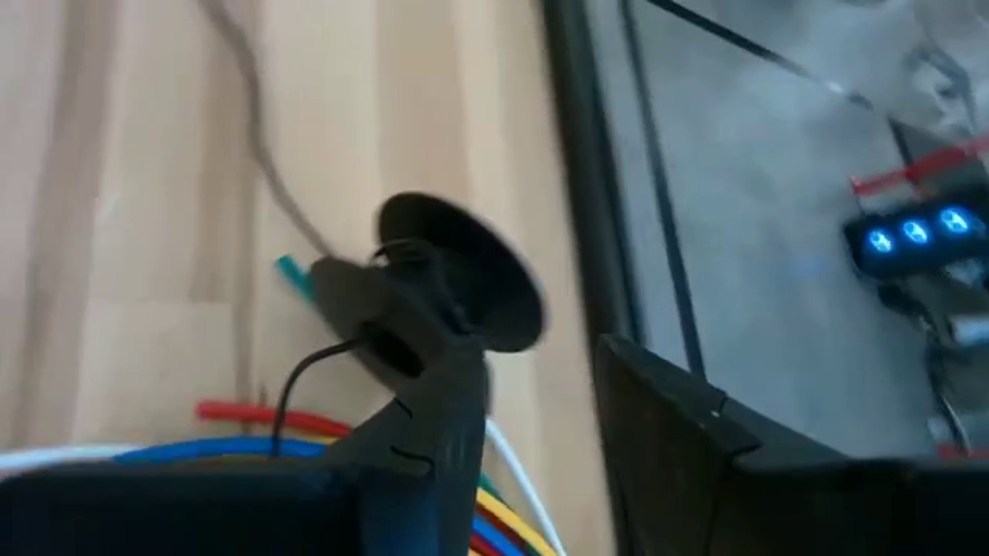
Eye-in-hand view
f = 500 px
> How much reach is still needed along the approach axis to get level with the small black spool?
1.4 inches in the pointing direction.
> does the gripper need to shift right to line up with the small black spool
no
